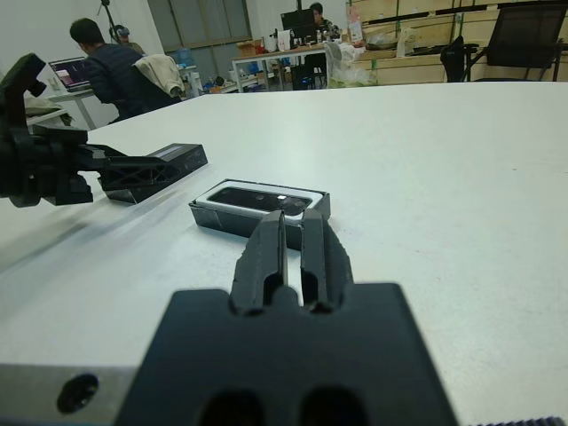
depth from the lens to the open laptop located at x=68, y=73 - 2248 mm
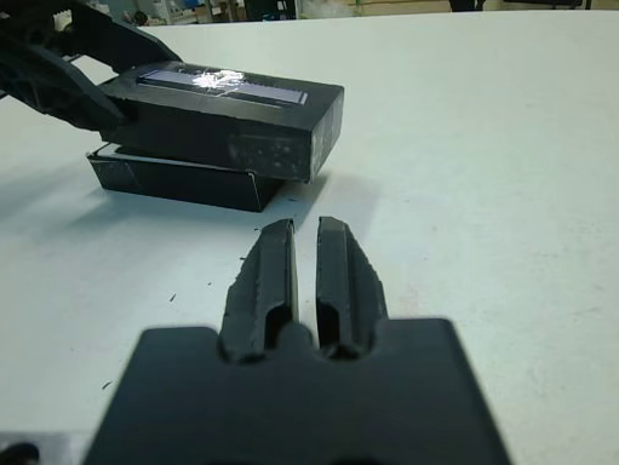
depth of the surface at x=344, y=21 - 633 mm
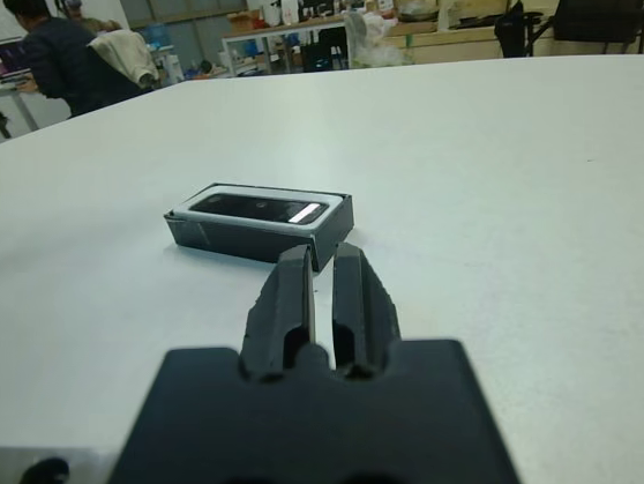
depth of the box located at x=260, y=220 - 191 mm
